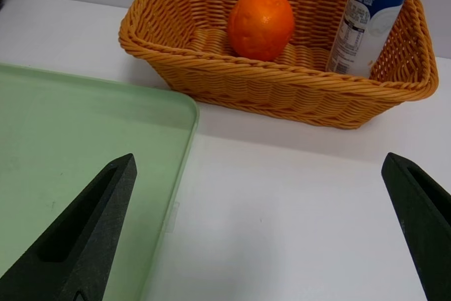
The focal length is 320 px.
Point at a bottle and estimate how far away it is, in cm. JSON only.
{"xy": [372, 12], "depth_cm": 28.7}
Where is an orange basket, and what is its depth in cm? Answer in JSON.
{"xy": [173, 35], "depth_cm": 38.2}
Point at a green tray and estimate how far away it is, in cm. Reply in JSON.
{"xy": [49, 122], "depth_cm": 34.0}
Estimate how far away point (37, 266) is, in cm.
6.7
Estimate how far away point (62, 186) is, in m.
0.300
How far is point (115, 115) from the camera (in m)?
0.349
